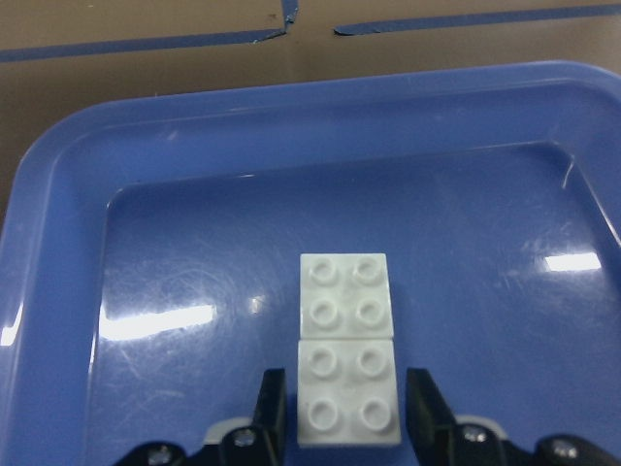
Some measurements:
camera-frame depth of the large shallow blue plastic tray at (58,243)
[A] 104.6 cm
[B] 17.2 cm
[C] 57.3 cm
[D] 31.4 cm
[B] 17.2 cm
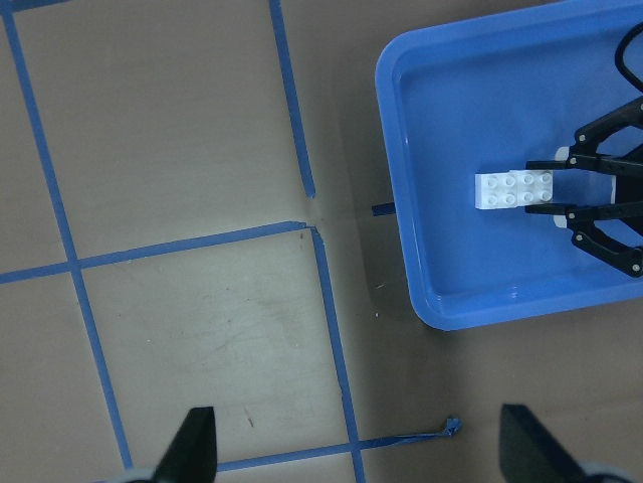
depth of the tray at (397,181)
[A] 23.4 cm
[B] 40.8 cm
[B] 40.8 cm
